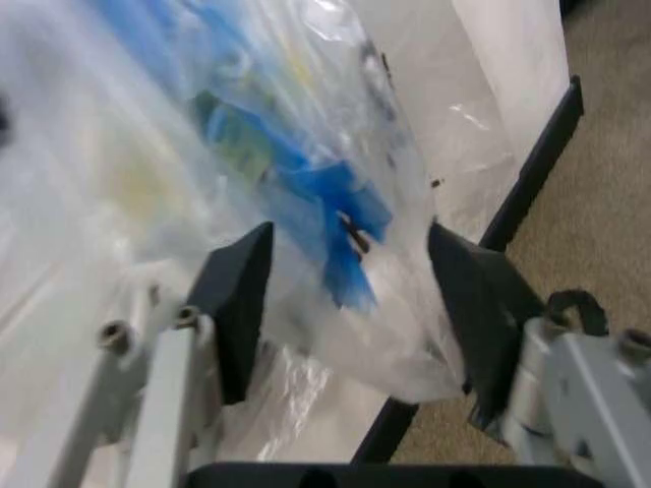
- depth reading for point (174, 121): 205 mm.
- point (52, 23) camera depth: 174 mm.
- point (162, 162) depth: 209 mm.
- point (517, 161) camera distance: 482 mm.
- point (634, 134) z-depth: 484 mm.
